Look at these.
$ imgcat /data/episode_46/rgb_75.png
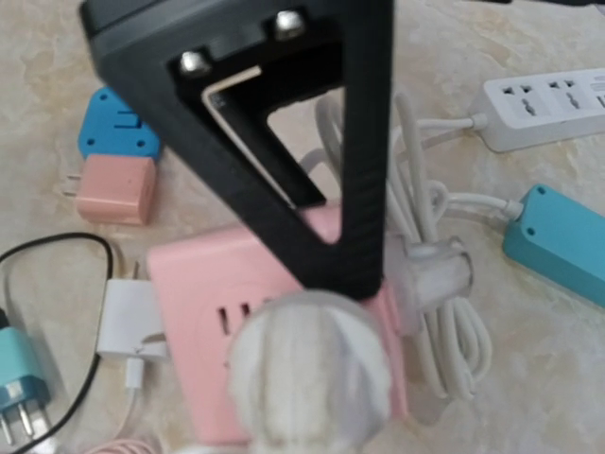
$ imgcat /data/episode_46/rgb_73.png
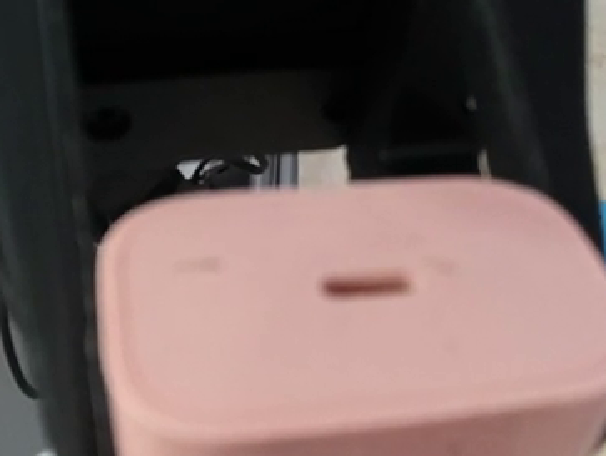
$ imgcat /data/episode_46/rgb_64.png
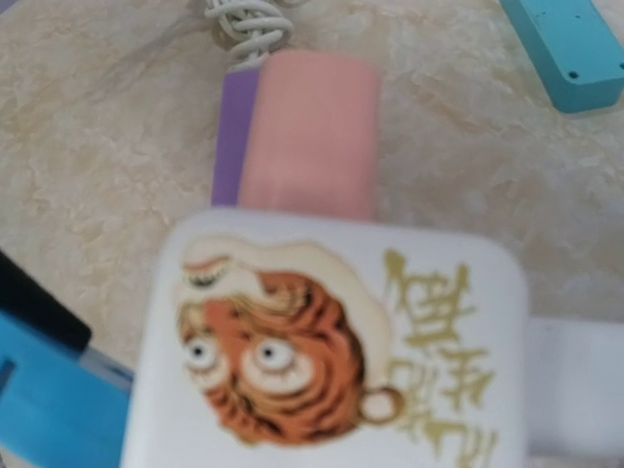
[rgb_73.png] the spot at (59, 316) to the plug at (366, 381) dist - 0.03 m
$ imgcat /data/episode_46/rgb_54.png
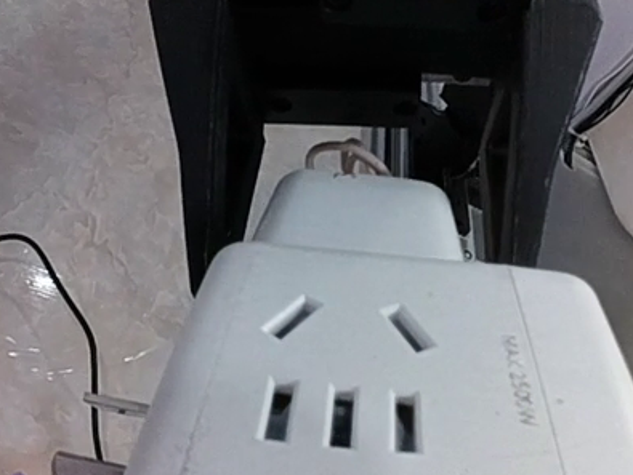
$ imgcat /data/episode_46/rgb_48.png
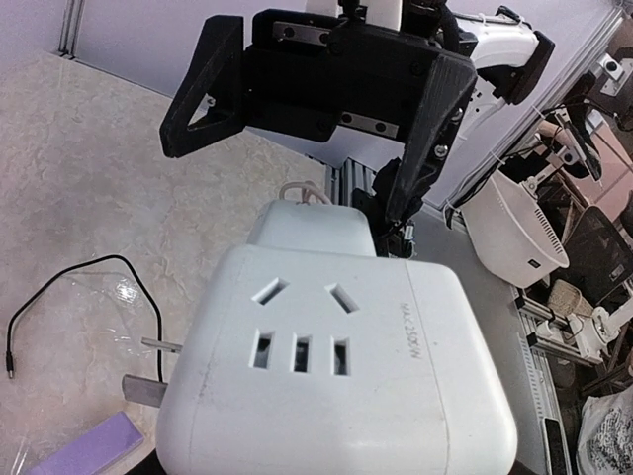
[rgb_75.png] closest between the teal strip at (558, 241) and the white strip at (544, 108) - the teal strip
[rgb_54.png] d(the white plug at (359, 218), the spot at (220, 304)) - 0.04 m
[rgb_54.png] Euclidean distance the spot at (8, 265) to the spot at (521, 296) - 0.36 m
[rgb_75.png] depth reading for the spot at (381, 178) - 0.10 m
